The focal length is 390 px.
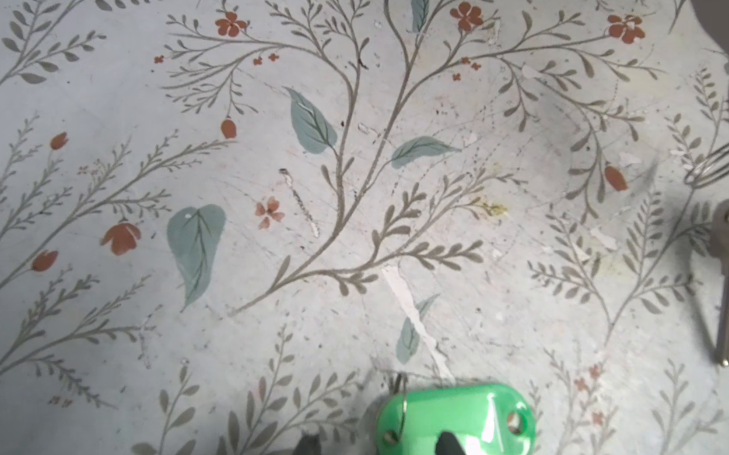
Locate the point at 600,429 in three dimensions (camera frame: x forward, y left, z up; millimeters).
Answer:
(120, -74, -59)

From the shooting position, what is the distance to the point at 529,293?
0.442 ft

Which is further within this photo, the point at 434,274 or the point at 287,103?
the point at 287,103

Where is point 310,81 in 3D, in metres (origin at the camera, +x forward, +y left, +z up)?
(0.165, 0.022, 0.057)

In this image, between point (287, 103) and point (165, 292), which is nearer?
point (165, 292)

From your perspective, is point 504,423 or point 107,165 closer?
point 504,423

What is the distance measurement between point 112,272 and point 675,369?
18.9 cm

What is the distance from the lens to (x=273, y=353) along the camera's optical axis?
0.410 feet

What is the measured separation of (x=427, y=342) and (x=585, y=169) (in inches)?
3.63

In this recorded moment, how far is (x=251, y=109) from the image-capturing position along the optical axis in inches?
6.24

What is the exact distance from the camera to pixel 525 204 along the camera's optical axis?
147 mm

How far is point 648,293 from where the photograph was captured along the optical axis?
0.447 ft

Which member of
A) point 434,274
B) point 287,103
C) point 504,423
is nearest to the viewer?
point 504,423

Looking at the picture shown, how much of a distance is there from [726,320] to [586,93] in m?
0.096

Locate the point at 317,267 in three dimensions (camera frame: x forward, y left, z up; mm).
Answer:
(136, 16, -13)

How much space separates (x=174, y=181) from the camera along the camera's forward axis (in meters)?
0.146

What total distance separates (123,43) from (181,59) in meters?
0.026

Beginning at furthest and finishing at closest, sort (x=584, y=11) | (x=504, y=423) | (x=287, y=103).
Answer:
1. (x=584, y=11)
2. (x=287, y=103)
3. (x=504, y=423)

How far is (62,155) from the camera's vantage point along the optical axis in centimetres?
14.8

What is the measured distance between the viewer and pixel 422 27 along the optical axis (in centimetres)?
17.8

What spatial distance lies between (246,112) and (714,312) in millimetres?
185

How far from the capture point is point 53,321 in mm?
127

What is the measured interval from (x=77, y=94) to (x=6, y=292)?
0.244 ft
